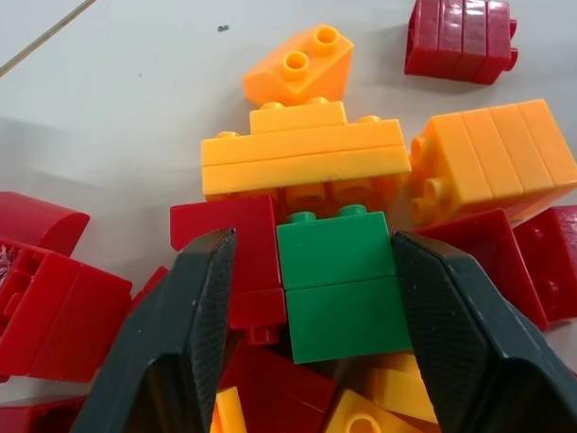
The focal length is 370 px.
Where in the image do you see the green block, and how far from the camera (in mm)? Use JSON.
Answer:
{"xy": [339, 281], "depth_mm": 98}

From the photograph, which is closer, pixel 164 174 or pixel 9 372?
pixel 9 372

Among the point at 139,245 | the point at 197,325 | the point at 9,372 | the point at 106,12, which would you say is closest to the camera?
the point at 197,325

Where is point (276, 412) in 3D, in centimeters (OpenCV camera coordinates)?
(-0.3, 5.3, 9.9)

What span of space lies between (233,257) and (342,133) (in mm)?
50

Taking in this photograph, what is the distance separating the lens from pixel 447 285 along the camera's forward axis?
71 millimetres

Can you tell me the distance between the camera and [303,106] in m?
0.122

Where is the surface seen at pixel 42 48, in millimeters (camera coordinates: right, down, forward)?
(-118, -81, 177)

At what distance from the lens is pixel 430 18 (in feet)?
0.495

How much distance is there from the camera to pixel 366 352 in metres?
0.091

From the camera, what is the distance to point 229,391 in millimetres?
95

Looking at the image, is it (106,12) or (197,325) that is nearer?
(197,325)

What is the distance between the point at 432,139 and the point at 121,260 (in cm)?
11.1

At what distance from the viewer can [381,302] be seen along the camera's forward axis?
0.096 m

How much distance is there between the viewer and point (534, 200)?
0.359 feet

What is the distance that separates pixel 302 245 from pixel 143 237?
0.064 metres

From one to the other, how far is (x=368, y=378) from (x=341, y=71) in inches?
4.23

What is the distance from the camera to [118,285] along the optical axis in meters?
0.114
